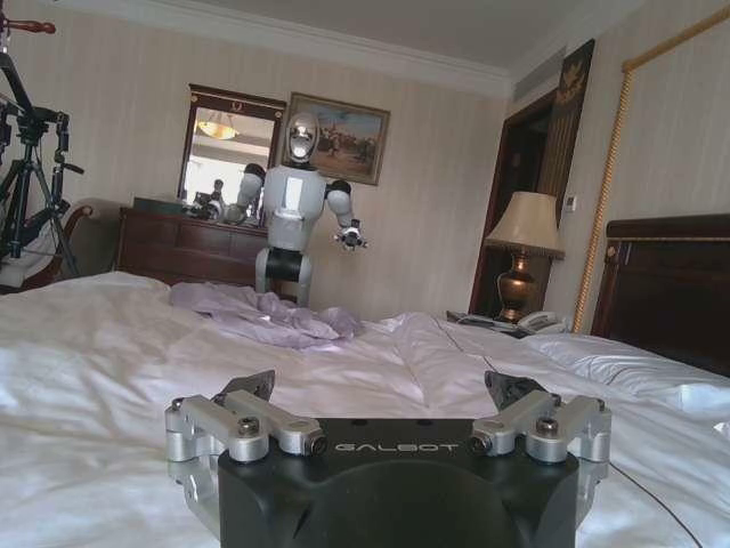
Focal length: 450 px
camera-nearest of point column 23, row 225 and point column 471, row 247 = point column 23, row 225
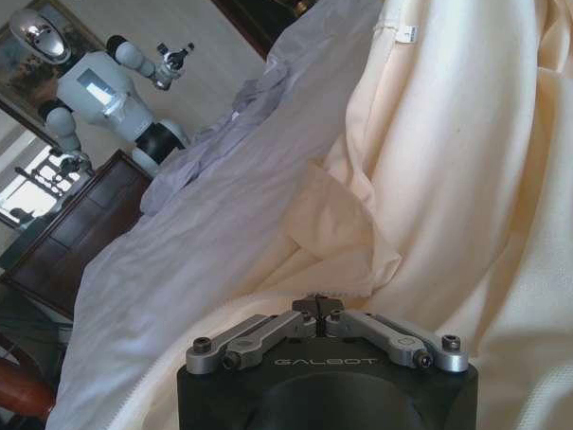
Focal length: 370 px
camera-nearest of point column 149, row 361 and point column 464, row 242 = point column 464, row 242
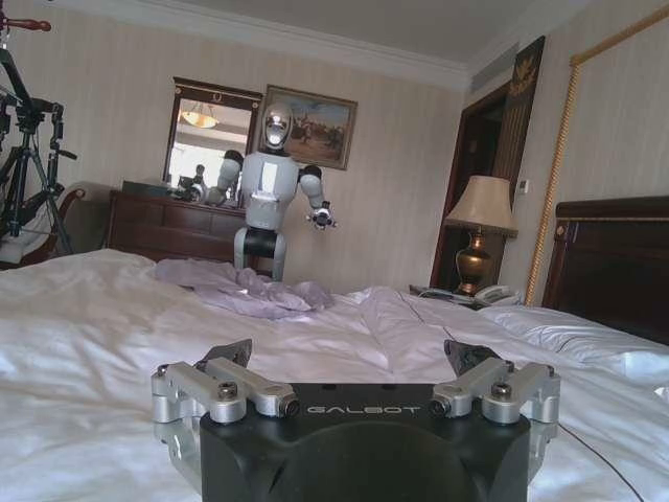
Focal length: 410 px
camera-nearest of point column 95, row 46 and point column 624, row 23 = point column 624, row 23
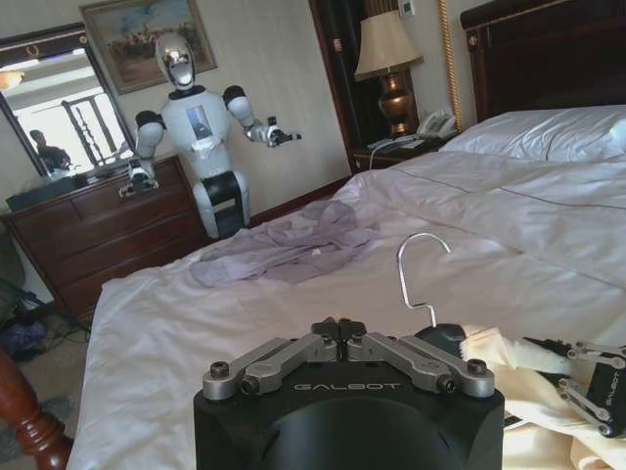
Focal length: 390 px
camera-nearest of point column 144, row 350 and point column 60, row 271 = point column 144, row 350
